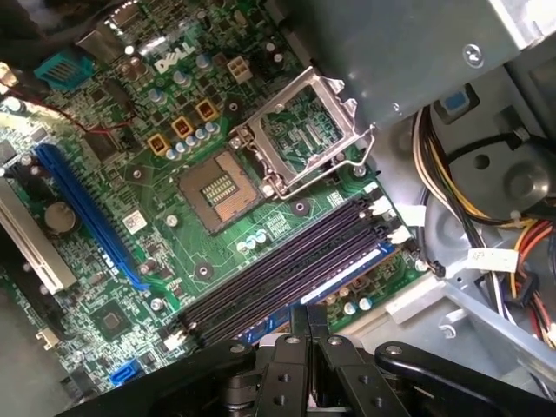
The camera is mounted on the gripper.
Distance (the motherboard seen at (173,226), the surface at (304,127)): 0.10 meters.
